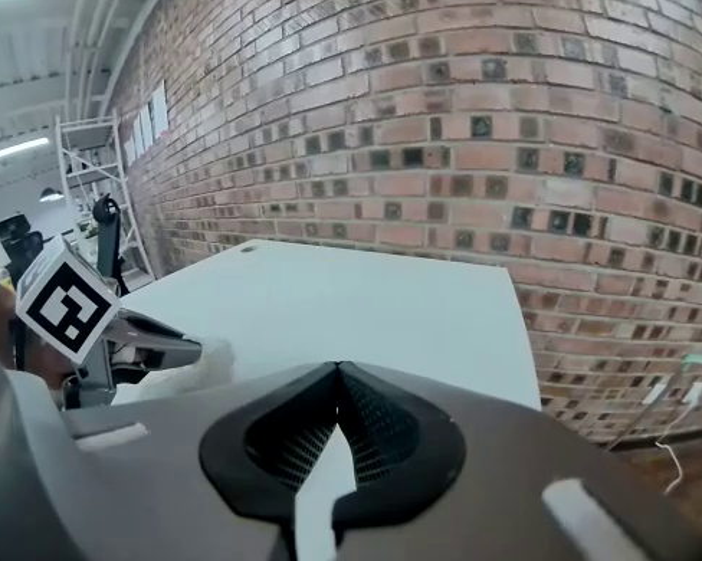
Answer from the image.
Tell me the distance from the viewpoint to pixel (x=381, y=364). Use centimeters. 24.7
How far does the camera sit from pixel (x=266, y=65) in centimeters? 42.9
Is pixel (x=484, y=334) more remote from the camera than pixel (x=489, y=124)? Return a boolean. false
